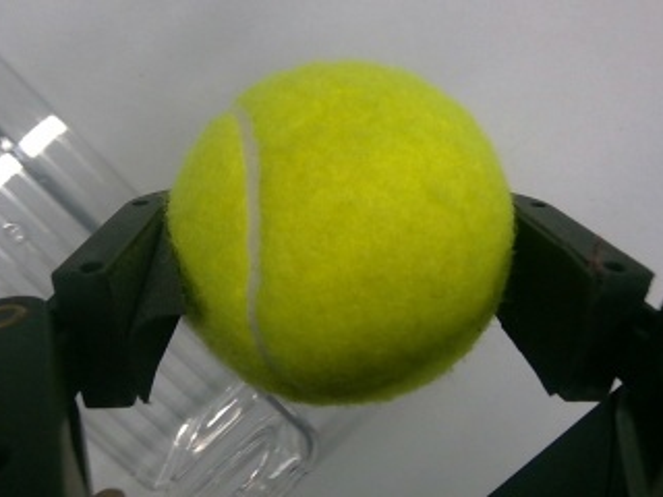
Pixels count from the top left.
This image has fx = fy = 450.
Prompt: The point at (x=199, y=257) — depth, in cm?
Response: 6.9 centimeters

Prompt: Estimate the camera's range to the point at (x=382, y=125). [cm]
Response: 6.6 centimeters

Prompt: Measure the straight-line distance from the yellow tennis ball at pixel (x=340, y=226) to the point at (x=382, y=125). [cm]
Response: 1.7 centimeters

